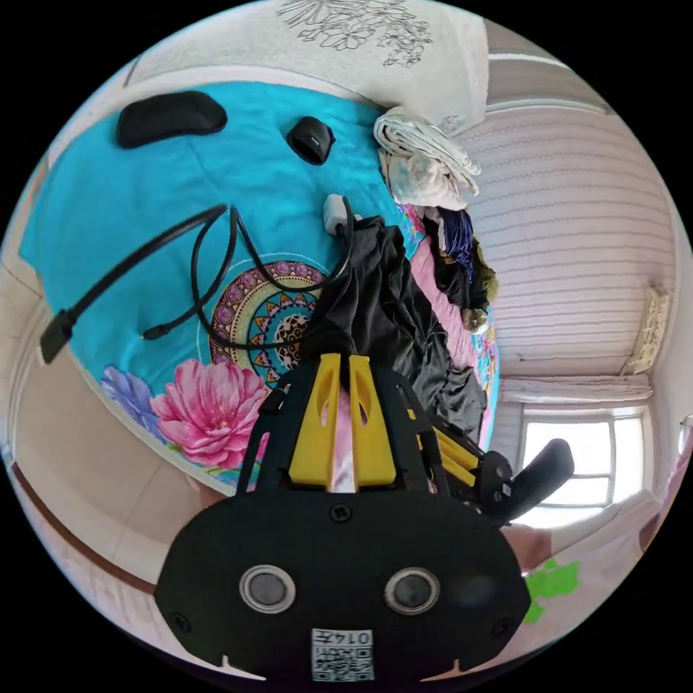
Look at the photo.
Between the point at [213, 479] and the point at [517, 419], which is nearer the lens?
A: the point at [213, 479] B: the point at [517, 419]
Answer: A
If you measured straight from the point at [497, 405] to the point at [232, 211] with a ruler, what would you get?
A: 5801 mm B: 2225 mm C: 3593 mm
Answer: C
Tell me how far into the scene the point at [497, 405] sits, measured from the camera.
A: 5501 mm B: 24201 mm C: 11538 mm D: 2623 mm
Answer: D
